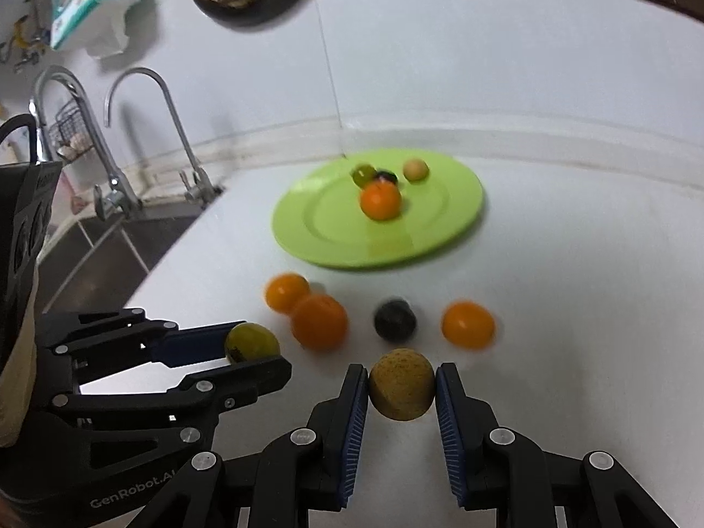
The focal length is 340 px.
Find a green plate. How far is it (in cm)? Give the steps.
Pixel: (319, 222)
Endpoints: (273, 233), (480, 183)
Apparent size = √((480 - 273)² + (233 - 183)²) = 213 px
True size ≈ 21.2 cm
Distance from the camera = focal length · true size / apparent size = 340 · 21.2 / 213 = 33.8 cm
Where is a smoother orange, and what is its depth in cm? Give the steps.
Pixel: (319, 320)
Endpoints: (291, 322), (348, 322)
Apparent size = 348 - 291 = 57 px
True size ≈ 3.8 cm
Distance from the camera = focal length · true size / apparent size = 340 · 3.8 / 57 = 22.7 cm
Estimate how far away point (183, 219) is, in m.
0.461
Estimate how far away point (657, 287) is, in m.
0.227
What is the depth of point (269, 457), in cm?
6.7
